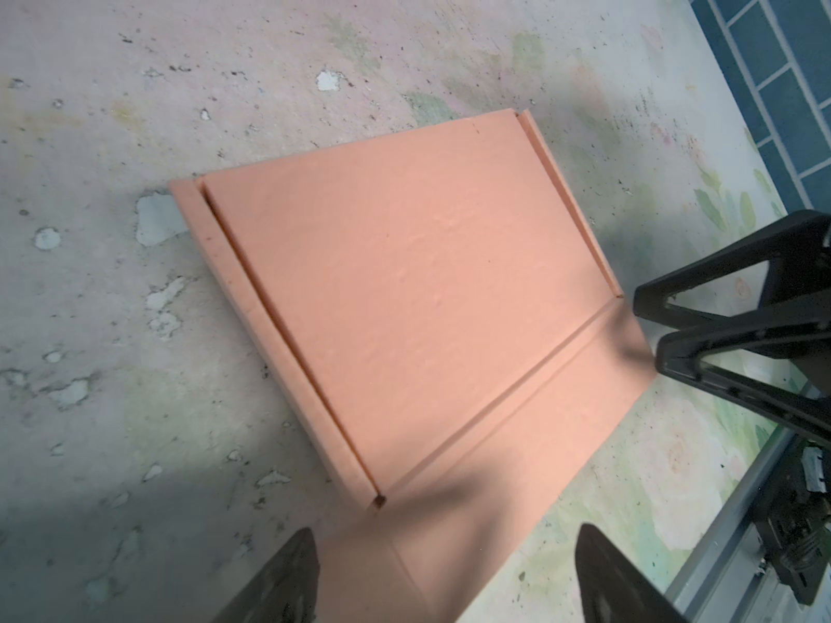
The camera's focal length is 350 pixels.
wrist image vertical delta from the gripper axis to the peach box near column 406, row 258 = up by 5.6 cm
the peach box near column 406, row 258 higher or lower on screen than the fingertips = higher
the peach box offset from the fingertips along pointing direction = 6.1 cm
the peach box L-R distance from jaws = left by 1.2 cm
